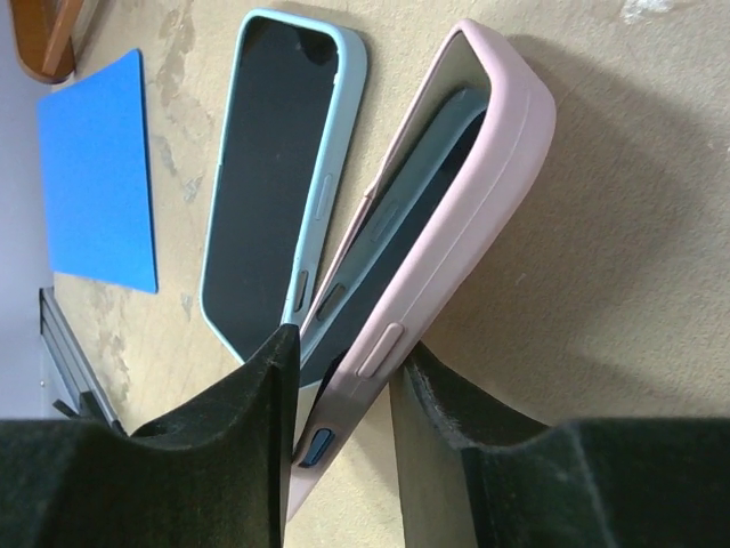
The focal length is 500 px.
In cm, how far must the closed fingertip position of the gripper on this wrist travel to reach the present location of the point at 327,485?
10.0

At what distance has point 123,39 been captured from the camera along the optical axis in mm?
333

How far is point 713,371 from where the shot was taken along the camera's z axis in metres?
0.108

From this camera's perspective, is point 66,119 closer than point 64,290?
Yes

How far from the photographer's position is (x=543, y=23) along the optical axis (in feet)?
0.418

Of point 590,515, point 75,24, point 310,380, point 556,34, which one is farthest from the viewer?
point 75,24

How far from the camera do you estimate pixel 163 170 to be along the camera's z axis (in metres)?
0.306

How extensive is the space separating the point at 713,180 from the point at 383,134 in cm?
9.7

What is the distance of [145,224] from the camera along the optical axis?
1.081ft

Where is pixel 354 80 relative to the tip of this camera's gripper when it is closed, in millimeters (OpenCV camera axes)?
(3, -82, 17)

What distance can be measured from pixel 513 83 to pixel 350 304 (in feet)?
0.247

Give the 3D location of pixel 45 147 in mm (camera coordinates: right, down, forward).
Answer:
(-299, -118, 451)

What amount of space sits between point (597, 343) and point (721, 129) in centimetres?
5.4

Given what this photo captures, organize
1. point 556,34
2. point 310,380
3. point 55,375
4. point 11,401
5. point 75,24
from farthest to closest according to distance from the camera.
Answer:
point 11,401
point 55,375
point 75,24
point 310,380
point 556,34

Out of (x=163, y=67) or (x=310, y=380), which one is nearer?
(x=310, y=380)

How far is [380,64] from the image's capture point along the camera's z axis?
0.551 ft

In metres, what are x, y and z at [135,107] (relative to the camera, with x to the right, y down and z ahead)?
(-0.152, -0.109, 0.322)

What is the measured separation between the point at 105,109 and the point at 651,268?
37.0cm

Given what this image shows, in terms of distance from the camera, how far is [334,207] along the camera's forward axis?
0.190 meters

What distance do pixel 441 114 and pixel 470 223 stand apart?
4.5cm

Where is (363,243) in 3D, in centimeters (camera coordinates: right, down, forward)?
(-0.1, -0.9, 14.3)

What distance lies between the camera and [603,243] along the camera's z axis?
0.123m

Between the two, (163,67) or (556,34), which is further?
(163,67)

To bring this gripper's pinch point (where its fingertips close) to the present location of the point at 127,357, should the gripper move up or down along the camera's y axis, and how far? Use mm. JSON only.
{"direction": "down", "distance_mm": 52}

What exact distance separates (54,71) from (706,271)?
1.545 feet

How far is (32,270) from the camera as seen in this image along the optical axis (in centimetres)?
58.0

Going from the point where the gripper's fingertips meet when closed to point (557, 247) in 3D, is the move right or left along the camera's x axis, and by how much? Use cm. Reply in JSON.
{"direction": "right", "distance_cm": 5.7}
